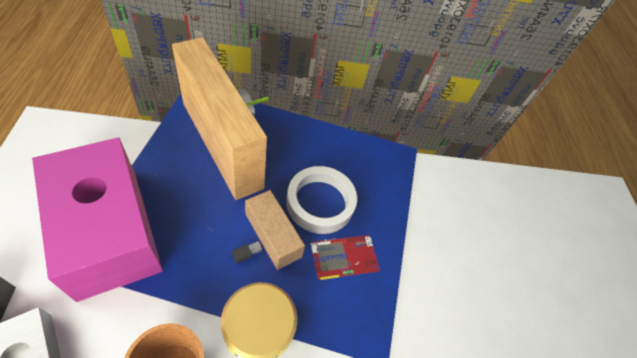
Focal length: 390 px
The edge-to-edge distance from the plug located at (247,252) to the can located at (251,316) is 0.04 m.
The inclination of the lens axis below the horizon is 55 deg.
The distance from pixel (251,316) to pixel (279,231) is 0.11 m.
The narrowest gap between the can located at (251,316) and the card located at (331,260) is 0.05 m.
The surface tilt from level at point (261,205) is 0 deg.
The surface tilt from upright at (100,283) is 0 deg.
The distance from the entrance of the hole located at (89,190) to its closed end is 0.03 m.
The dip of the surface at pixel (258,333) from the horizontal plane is 0 deg.
